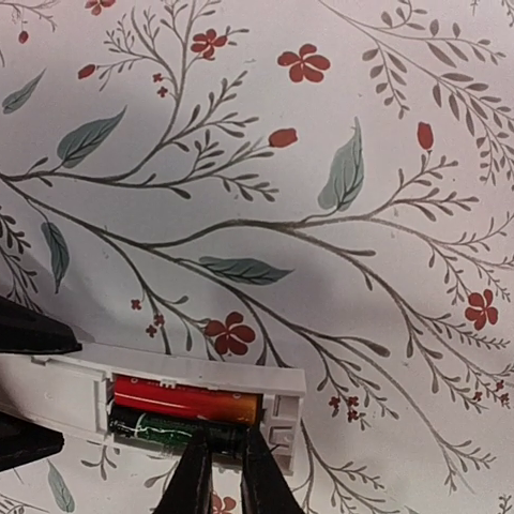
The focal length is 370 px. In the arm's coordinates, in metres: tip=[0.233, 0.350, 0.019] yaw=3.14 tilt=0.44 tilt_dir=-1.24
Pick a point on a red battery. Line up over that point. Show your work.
Red battery: at (187, 402)
Spot straight below the gripper: (226, 441)
Offset right in the picture ≈ -0.010 m
Offset up in the picture ≈ 0.011 m
Picture right, in the arm's axes = (cos(yaw), sin(yaw)) = (cos(3.14), sin(3.14)) = (-1.000, 0.002)
Picture up, in the arm's axes = (-sin(yaw), cos(yaw)) = (-0.002, -1.000)
Move = offset right · picture right + offset up · picture up = -0.010 · (-1.000, 0.002) + 0.011 · (-0.002, -1.000) = (0.010, -0.011) m
New position = tip + move = (0.233, 0.350) + (0.010, -0.011) = (0.243, 0.339) m
Length of the move = √(0.010² + (-0.011)²) = 0.015 m
Already lined up (within 0.02 m)? 0.015 < 0.02, so yes
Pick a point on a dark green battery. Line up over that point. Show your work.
Dark green battery: at (161, 428)
Spot straight below the gripper: (226, 441)
Offset right in the picture ≈ -0.019 m
Offset up in the picture ≈ 0.002 m
Picture right, in the arm's axes = (cos(yaw), sin(yaw)) = (cos(3.14), sin(3.14)) = (-1.000, 0.002)
Picture up, in the arm's axes = (-sin(yaw), cos(yaw)) = (-0.002, -1.000)
Move = offset right · picture right + offset up · picture up = -0.019 · (-1.000, 0.002) + 0.002 · (-0.002, -1.000) = (0.019, -0.002) m
New position = tip + move = (0.233, 0.350) + (0.019, -0.002) = (0.252, 0.348) m
Length of the move = √(0.019² + (-0.002)²) = 0.019 m
Already lined up (within 0.02 m)? 0.019 < 0.02, so yes
